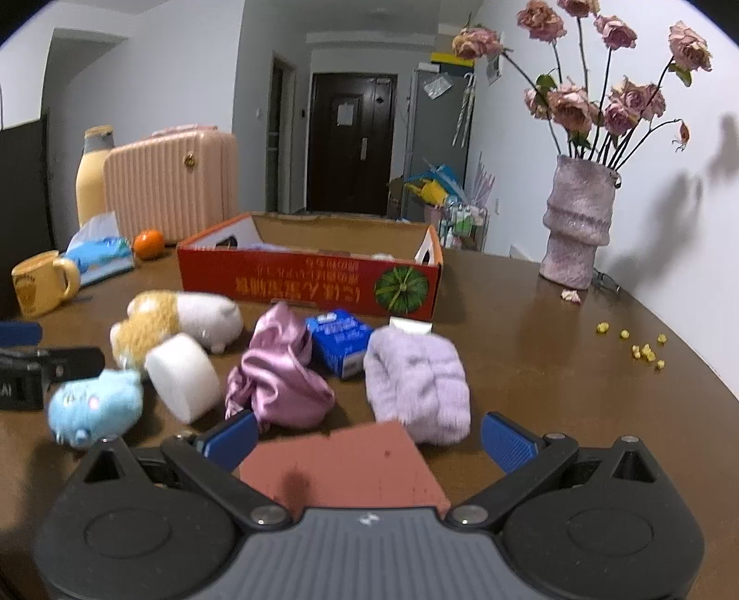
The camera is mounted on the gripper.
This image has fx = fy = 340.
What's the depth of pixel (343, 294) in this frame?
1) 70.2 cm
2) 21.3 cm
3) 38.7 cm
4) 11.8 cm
3
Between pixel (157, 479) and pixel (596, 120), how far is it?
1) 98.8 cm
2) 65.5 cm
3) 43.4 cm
2
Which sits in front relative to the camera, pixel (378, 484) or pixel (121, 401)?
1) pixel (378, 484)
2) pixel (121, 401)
1
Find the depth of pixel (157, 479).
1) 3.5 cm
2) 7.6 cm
2
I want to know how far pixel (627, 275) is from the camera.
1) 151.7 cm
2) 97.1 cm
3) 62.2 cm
3
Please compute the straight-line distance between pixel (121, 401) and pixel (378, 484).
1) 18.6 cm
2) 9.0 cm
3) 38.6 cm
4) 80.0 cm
1
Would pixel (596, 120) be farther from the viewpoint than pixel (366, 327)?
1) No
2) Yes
2
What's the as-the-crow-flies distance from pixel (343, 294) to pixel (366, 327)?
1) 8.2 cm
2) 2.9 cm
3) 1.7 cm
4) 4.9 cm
1
